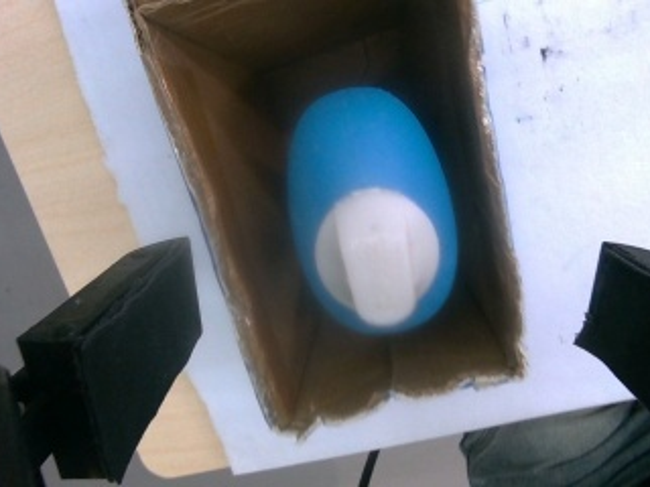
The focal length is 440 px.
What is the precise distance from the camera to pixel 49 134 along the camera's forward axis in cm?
34.1

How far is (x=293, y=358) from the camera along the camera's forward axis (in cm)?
19.5

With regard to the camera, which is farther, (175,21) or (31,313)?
(31,313)

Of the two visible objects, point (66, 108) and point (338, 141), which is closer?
point (338, 141)

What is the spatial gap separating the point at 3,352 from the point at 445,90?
1402 millimetres

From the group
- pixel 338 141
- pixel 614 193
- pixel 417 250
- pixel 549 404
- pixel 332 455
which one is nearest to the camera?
pixel 417 250

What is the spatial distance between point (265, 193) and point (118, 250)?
0.194 metres

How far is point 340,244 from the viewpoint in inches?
4.40

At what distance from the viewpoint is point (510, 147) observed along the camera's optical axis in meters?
0.286

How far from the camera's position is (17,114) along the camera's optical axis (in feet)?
1.120

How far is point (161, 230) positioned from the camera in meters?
0.337

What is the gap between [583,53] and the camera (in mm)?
268

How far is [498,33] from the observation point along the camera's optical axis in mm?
272

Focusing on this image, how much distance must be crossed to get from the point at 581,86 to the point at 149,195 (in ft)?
1.006

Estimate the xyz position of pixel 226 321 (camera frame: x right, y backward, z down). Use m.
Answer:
(-0.074, -0.336, 0.059)

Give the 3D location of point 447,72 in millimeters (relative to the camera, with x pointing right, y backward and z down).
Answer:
(46, -161, -64)

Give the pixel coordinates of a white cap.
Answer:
(378, 254)

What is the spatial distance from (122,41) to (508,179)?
0.280 meters
